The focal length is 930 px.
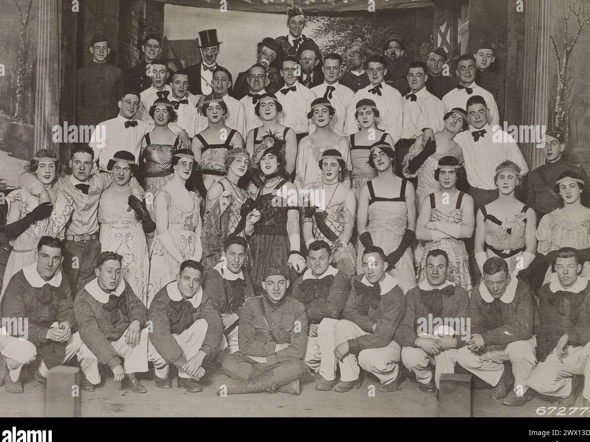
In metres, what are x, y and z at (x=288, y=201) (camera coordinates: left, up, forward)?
(0.06, 0.19, 8.75)

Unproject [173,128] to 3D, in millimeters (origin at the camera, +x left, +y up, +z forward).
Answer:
(1174, 895, 8958)

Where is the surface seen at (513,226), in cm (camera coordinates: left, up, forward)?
(-205, -5, 870)

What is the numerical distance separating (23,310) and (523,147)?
498 cm

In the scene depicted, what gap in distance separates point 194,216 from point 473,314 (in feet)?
9.03

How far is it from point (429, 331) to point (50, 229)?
3662 mm

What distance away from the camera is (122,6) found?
30.4ft

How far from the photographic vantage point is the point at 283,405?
332 inches

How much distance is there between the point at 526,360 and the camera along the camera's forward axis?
8.44 meters

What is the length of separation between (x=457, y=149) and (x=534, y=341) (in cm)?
194

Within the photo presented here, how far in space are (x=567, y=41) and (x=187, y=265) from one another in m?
4.30

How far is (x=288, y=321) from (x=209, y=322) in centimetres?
73

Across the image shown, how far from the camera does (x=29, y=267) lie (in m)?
8.65

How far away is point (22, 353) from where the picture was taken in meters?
8.50

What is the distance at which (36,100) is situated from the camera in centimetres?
907

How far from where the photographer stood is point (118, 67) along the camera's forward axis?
29.9 feet

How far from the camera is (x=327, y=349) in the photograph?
8490mm

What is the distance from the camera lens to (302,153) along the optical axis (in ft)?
29.2
